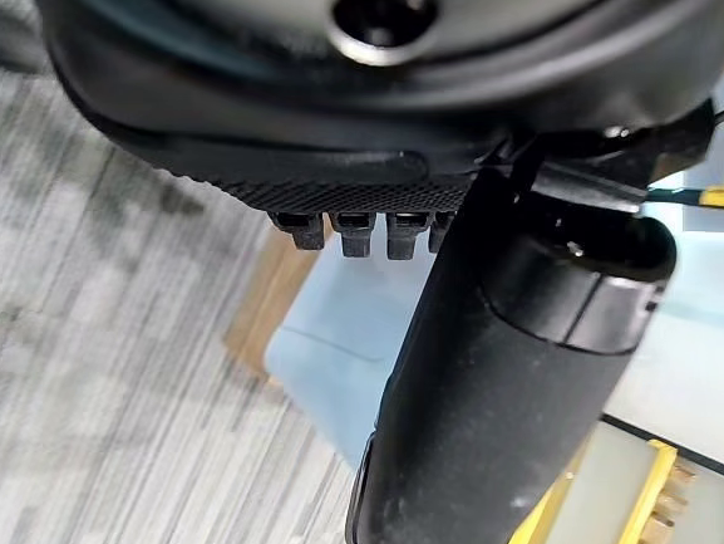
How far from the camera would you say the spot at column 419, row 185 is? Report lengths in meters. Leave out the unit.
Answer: 0.086
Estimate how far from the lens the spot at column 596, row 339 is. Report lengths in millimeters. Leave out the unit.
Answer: 59
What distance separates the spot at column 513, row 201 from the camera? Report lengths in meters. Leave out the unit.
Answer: 0.060
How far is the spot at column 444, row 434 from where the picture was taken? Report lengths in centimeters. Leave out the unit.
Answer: 7.0
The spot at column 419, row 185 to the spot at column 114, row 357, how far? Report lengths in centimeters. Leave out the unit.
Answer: 72.3
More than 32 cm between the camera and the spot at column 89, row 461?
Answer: Yes.
